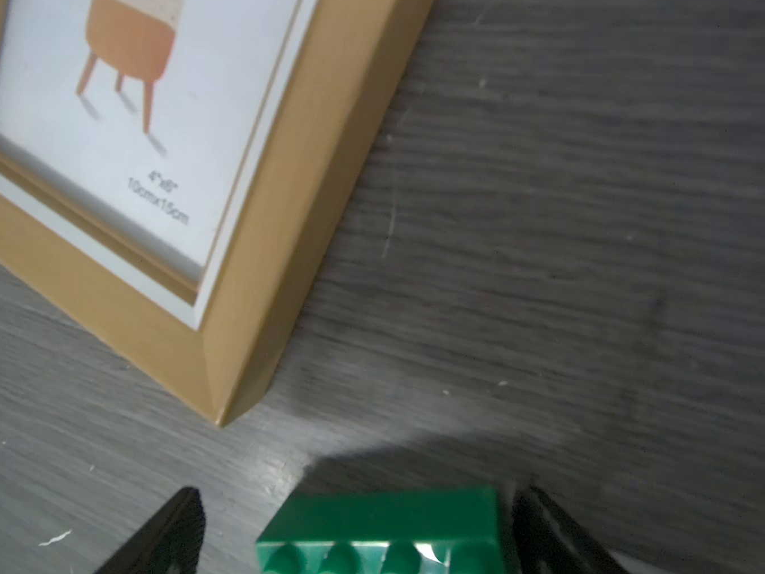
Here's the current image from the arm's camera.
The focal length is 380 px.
(1) left/right distance from the fingertips to the dark green brick seen at x=384, y=557
Solution: Looks like 0.4cm to the right.
(2) Give me the range from the camera to the dark green brick seen at x=384, y=557.
Solution: It's about 9.1cm away.
(3) Robot, how far up or down in your own frame do you need to shift to line up with the dark green brick seen at x=384, y=557?
Solution: It's 0.6cm down.
